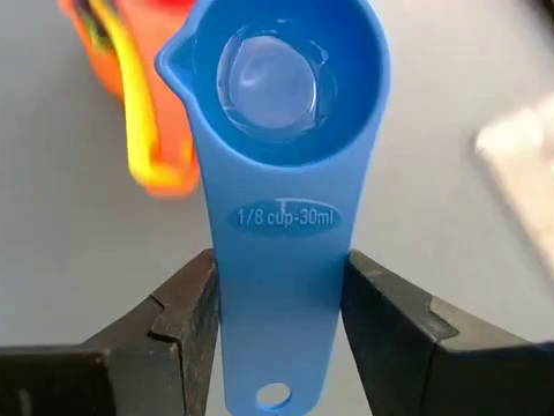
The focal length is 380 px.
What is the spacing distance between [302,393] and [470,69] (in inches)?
12.47

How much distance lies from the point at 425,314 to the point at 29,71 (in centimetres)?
25.1

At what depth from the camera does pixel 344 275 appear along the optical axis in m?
0.099

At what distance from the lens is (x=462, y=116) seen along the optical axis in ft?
1.036

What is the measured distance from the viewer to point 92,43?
0.181 meters

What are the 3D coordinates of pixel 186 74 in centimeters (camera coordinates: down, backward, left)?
(-2.8, -7.8, 1.9)

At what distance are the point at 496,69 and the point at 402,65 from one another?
9.7cm

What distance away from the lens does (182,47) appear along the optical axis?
3.08 inches

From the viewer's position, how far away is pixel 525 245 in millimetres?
300

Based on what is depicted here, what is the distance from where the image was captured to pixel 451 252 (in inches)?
10.96

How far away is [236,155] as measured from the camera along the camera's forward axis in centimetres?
8.0

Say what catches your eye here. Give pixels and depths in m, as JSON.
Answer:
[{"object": "blue measuring cup", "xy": [278, 150], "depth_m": 0.089}]

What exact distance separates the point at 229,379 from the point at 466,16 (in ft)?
1.227

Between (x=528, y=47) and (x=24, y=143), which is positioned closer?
(x=24, y=143)

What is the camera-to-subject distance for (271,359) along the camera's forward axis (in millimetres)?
112

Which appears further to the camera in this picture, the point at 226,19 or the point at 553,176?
the point at 553,176

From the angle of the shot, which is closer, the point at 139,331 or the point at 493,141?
the point at 139,331

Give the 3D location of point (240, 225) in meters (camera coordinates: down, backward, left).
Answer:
(0.004, -0.088, 0.009)
